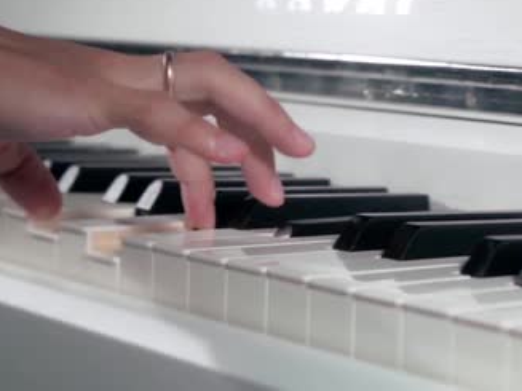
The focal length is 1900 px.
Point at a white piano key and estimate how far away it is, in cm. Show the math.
Location: (324, 268)
Edge pixels: (268, 307), (454, 259)
Size in pixels = √((454 − 268)² + (307 − 259)²) = 192 px
Real size ≈ 7.5 cm
Distance = focal length × real size ÷ size in pixels = 1900 × 7.5 ÷ 192 = 74.2 cm
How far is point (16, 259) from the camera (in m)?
0.898
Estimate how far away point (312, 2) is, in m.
1.013
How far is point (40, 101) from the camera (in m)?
0.760
